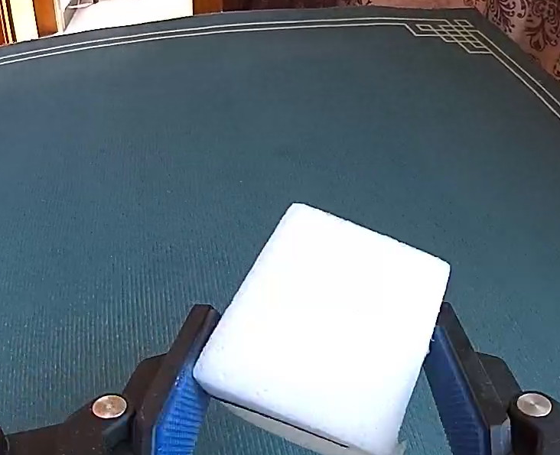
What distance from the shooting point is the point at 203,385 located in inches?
3.84

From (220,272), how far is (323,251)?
118 mm

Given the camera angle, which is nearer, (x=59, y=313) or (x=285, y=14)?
(x=59, y=313)

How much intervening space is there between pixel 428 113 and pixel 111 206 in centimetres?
22.5

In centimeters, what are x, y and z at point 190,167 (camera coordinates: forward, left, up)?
(27.0, 5.2, 3.4)

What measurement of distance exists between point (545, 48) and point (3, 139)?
0.515 m

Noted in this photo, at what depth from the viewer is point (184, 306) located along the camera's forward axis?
20.9 centimetres

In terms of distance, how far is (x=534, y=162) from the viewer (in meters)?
0.290

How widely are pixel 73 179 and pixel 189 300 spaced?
0.112 m

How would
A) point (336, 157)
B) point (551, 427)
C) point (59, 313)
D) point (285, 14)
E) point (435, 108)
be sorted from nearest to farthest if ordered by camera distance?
point (551, 427), point (59, 313), point (336, 157), point (435, 108), point (285, 14)

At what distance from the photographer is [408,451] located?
0.166 m

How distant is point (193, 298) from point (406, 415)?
0.106 meters

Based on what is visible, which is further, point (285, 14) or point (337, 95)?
point (285, 14)

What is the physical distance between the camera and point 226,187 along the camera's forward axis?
26.1cm

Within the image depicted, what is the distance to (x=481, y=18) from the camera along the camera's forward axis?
1.496 feet

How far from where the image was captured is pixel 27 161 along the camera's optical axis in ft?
0.875

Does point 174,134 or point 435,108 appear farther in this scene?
point 435,108

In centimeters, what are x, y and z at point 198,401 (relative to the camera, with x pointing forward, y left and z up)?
(10.1, 1.9, -3.9)

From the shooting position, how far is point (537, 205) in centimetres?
26.2

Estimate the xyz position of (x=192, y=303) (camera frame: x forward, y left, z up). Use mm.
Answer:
(211, 40, -35)

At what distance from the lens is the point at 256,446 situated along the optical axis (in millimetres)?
167

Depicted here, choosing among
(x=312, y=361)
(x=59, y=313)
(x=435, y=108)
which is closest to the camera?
(x=312, y=361)

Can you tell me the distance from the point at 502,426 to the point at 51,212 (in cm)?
24.1
